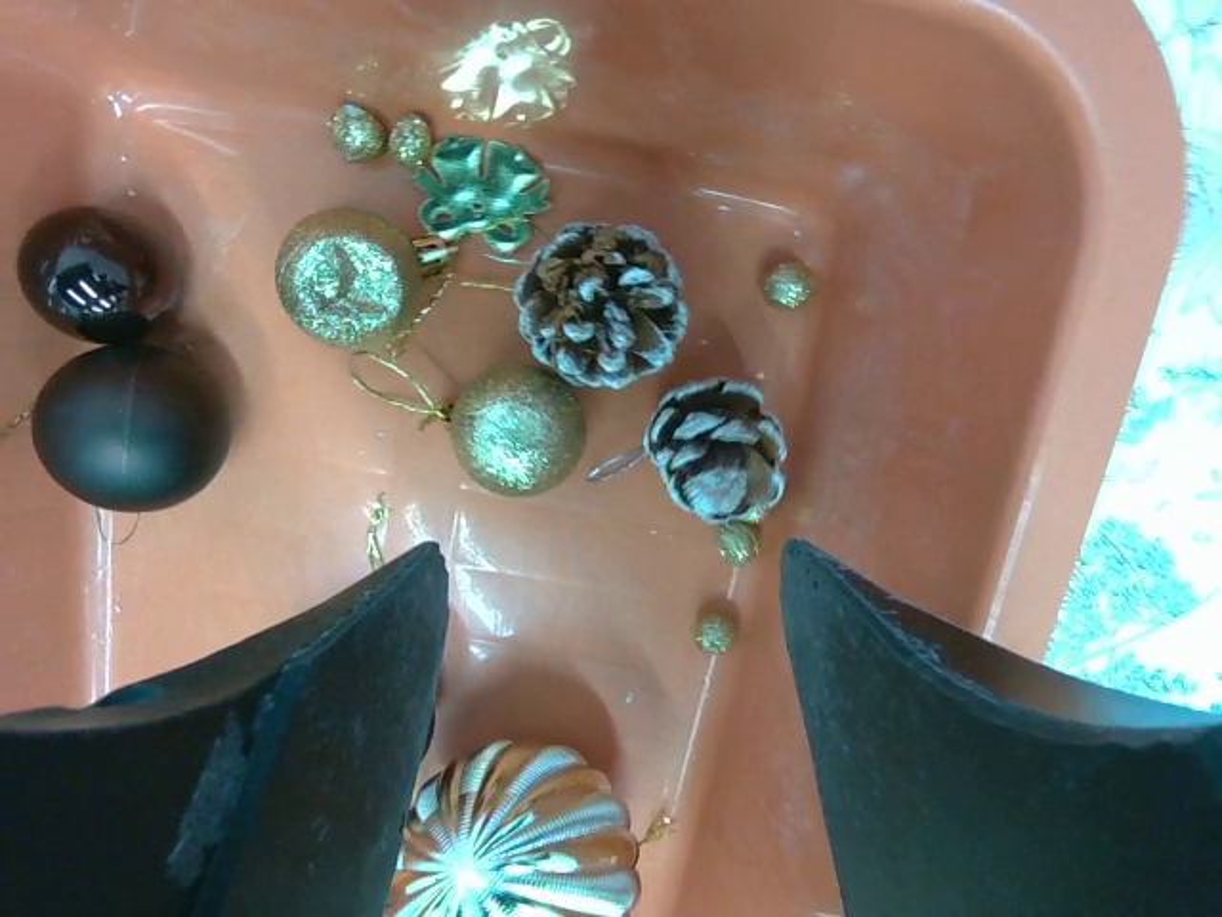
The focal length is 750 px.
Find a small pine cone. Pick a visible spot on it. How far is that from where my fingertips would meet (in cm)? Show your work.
Where the fingertips would meet: at (609, 564), depth ≈ 14.9 cm
Small pine cone: at (600, 291), depth ≈ 18.9 cm
Ahead = object depth - fingertip depth = 18.9 - 14.9 = 4.0 cm
Right of the fingertips ≈ -0.3 cm
Down from the fingertips ≈ -6.4 cm
Distance = √(ahead² + right² + down²) = √(4.0² + (-0.3)² + (-6.4)²) = 7.6 cm
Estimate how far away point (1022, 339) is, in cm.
13.6
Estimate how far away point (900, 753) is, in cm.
8.5
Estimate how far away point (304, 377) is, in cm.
23.7
